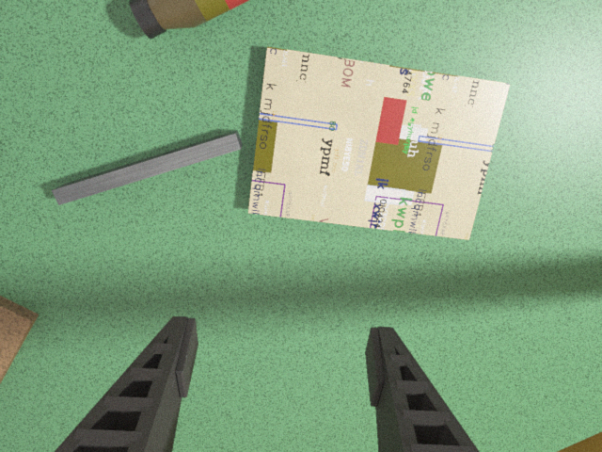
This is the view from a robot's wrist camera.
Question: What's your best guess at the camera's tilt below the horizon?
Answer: 71 degrees

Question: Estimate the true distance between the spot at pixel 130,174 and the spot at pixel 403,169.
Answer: 23 cm

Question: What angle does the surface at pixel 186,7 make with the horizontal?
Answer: 27 degrees

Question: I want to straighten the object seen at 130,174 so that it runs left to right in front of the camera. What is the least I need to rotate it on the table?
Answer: 17 degrees

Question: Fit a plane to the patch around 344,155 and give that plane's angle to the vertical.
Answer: 90 degrees

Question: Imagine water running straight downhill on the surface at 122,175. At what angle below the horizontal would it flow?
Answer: 0 degrees

